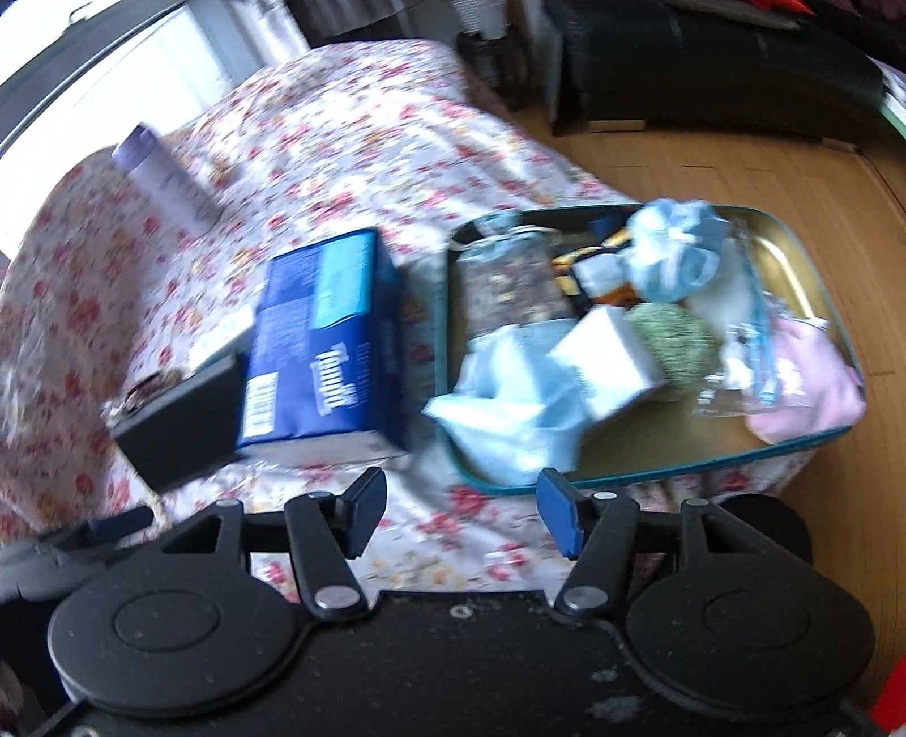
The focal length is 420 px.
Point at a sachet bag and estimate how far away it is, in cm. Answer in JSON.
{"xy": [510, 284], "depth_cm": 27.9}
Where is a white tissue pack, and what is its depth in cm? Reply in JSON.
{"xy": [609, 358], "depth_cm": 21.4}
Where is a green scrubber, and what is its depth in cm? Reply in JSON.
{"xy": [674, 341], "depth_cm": 22.7}
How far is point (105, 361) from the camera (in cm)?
39.4
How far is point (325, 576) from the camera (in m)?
0.06
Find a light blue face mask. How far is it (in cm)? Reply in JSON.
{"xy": [510, 414], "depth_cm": 21.3}
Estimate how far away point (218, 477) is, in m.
0.30
